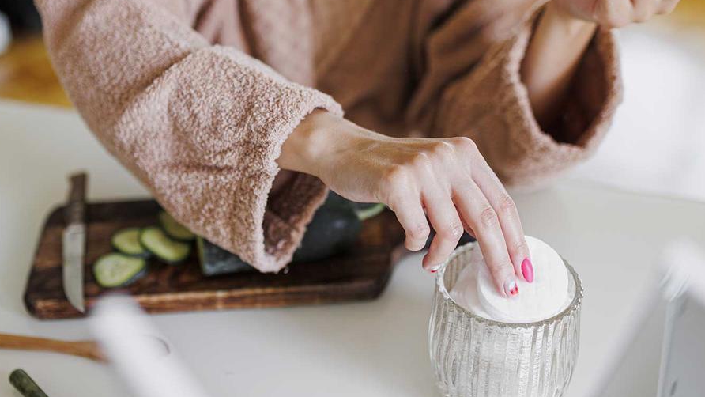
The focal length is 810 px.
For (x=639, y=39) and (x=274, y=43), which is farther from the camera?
(x=639, y=39)

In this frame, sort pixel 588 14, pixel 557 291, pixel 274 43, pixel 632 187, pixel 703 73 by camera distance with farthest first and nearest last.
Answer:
pixel 703 73 > pixel 632 187 > pixel 274 43 > pixel 588 14 > pixel 557 291

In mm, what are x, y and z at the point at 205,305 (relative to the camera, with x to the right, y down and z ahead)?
(-126, 91, 688)

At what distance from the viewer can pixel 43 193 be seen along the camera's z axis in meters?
0.85

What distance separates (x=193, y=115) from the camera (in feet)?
1.99

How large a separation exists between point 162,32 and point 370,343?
0.99ft

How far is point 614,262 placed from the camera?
2.42 feet

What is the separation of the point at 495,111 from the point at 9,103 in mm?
629

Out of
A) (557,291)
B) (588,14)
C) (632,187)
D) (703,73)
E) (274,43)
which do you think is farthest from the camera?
(703,73)

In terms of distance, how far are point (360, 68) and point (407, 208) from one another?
0.45 m

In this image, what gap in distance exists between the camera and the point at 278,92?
0.58 meters

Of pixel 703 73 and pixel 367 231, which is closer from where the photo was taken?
pixel 367 231

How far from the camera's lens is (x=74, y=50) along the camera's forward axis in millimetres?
668

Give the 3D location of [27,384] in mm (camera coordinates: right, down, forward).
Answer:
(-243, 139, 599)

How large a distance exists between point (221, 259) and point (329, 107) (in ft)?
0.62

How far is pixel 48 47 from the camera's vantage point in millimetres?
709

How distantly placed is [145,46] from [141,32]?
0.05 ft

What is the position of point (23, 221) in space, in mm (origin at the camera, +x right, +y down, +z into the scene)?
(-331, 23, 801)

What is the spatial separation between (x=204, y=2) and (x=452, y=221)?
0.44 meters

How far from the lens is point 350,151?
551mm

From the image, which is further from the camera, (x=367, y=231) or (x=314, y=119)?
(x=367, y=231)

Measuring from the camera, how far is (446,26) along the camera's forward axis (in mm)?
847

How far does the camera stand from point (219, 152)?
60cm
